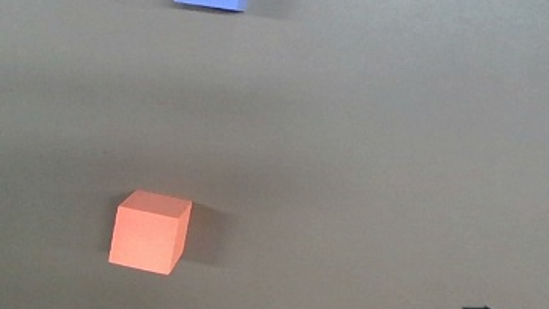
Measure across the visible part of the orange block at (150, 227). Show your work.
True size ≈ 7.8 cm
Edges: (142, 269), (157, 193)
Size in the image = sqrt((157 - 142)^2 + (269 - 193)^2) = 77 px
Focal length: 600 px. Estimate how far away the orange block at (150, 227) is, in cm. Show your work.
Depth = focal length * true size / size in the image = 600 * 7.8 / 77 = 60.8 cm
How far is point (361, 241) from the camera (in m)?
0.652
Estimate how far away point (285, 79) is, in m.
0.626
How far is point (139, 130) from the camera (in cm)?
63.6
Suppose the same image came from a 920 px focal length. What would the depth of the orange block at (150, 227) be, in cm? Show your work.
Depth = focal length * true size / size in the image = 920 * 7.8 / 77 = 93.2 cm
